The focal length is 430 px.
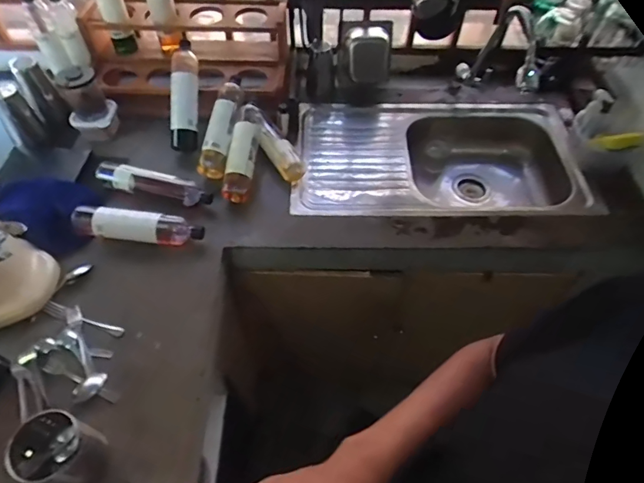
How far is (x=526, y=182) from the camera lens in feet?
4.022

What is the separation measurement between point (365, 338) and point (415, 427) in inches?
35.79

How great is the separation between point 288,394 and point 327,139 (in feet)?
3.063

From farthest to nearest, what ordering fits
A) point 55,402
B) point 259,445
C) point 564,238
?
point 259,445
point 564,238
point 55,402

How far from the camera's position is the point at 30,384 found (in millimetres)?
767

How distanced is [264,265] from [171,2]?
0.737m

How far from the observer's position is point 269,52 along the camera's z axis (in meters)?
1.198

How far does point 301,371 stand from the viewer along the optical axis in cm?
156.2

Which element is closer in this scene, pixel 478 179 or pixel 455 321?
pixel 455 321

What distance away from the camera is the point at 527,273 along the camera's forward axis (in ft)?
3.459

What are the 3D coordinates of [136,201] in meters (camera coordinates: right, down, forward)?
(-0.448, -0.096, 1.043)

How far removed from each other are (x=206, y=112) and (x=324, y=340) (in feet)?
2.512

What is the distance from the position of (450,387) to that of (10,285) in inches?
32.74

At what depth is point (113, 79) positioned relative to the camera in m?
1.241

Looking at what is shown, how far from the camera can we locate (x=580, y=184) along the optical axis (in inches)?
45.84

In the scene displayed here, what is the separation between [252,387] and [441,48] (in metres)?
1.299

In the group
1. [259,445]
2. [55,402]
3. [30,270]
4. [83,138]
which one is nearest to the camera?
[55,402]

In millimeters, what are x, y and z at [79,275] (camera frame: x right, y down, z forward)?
(-519, 72, 924)

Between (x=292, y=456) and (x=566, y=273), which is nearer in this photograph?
(x=566, y=273)

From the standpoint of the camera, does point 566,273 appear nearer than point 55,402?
No

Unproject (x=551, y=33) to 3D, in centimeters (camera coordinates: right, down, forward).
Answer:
(58.0, -52.7, 109.4)

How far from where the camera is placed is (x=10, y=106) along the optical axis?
3.428 feet

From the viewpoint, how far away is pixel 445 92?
53.28 inches
